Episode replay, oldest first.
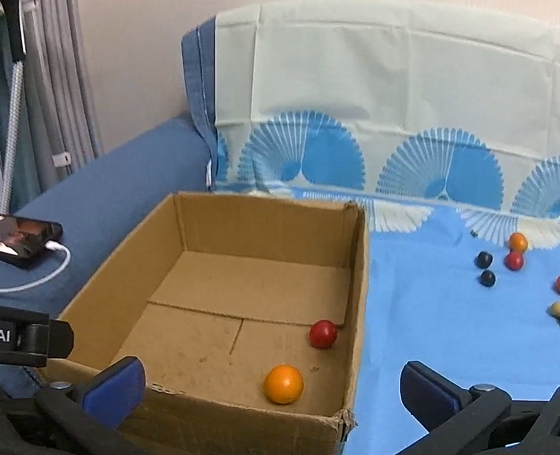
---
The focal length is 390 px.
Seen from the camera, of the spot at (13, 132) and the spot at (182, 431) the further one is the spot at (13, 132).
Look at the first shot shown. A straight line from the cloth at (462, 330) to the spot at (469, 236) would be 25cm long.
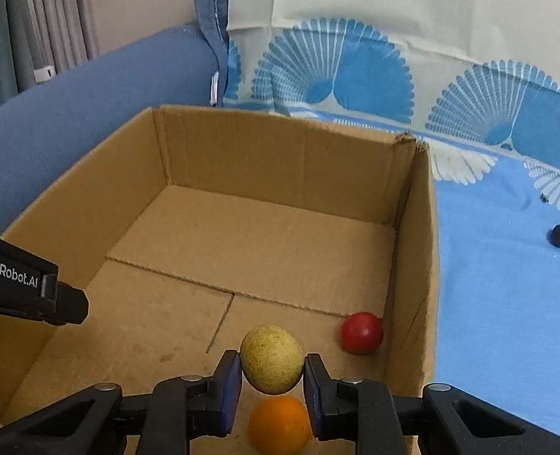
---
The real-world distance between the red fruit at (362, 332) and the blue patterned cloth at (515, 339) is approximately 17cm.
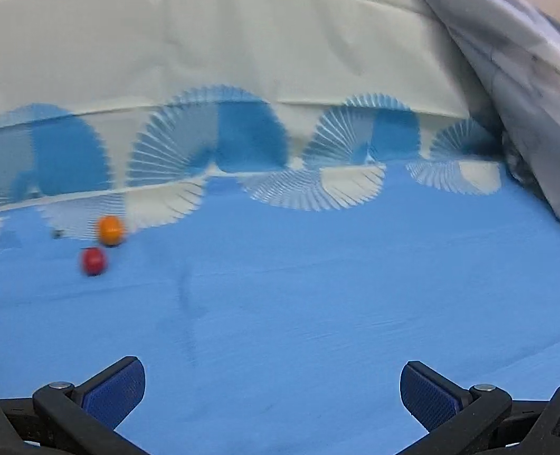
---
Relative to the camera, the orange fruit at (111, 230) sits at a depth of 46cm.
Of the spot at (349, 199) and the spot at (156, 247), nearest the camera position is the spot at (156, 247).
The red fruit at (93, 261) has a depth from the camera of 41cm.
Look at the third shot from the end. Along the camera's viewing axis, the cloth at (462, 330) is 48cm out.
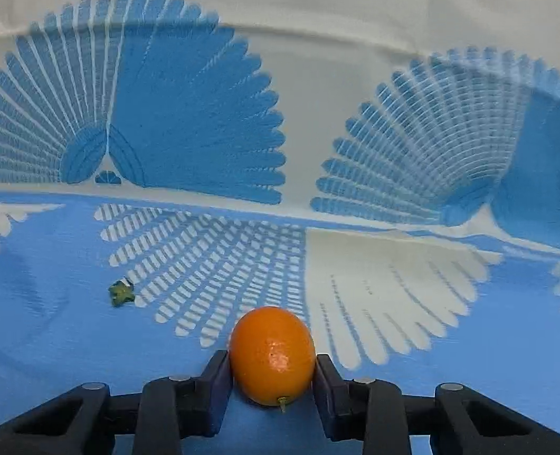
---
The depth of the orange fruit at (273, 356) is 13cm.
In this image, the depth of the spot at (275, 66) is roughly 26cm.
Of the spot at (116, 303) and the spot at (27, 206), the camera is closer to the spot at (116, 303).
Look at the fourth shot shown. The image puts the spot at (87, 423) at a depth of 7cm.
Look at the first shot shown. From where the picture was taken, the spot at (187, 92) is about 80cm away.
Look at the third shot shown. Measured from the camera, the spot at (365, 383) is 31cm away.
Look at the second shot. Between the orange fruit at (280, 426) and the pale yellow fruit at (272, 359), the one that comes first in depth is the pale yellow fruit.
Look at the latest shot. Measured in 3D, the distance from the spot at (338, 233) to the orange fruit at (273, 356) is 14cm.
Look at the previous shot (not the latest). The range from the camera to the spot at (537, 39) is 55cm.
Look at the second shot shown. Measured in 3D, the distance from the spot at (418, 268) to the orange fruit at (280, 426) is 13cm.
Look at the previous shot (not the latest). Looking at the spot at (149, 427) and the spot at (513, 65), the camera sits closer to the spot at (149, 427).
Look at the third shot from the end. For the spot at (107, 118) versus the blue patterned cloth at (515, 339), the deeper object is the spot at (107, 118).
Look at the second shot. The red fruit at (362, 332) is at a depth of 27cm.
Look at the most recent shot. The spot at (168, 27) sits 25cm from the camera.
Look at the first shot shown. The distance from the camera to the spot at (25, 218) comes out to 43cm.
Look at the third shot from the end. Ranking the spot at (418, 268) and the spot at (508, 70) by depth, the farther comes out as the spot at (508, 70).
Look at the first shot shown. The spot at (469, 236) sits 67cm from the camera.
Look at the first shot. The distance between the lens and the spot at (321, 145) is 79cm.
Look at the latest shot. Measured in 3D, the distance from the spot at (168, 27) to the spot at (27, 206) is 16cm.
